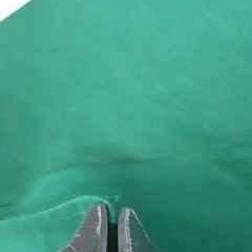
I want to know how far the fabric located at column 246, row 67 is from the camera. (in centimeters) About 25.9 cm.
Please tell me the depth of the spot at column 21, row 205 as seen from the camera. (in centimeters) Roughly 35.5 cm.
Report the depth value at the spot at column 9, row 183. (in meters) Close to 0.370 m.
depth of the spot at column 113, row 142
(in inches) It's 12.2 in away.
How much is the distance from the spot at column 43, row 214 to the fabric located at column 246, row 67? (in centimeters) Estimated: 18.7 cm.
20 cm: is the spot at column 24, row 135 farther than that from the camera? yes
